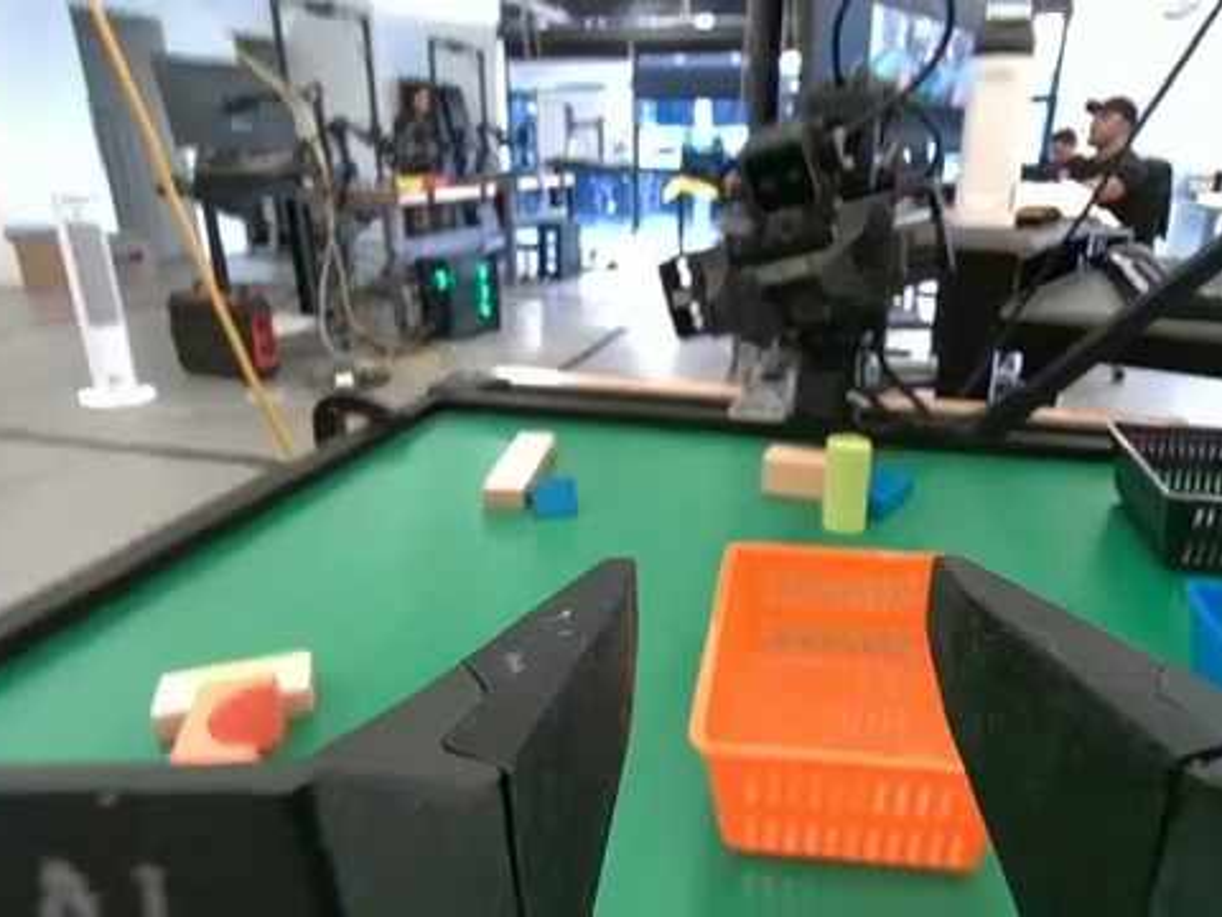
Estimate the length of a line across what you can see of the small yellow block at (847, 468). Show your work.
Physical span ≈ 6.6 cm
Edge pixels: (844, 533), (849, 434)
Span in the image = √((849 - 844)² + (533 - 434)²) = 99 px
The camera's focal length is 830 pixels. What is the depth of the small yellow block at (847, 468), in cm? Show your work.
Depth = focal length · physical span / span in the image = 830 · 6.6 / 99 = 55.3 cm
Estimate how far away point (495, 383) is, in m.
0.830
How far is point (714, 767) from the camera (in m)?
0.274
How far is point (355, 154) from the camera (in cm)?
406.1
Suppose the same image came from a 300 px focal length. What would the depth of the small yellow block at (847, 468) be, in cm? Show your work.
Depth = focal length · physical span / span in the image = 300 · 6.6 / 99 = 20.0 cm
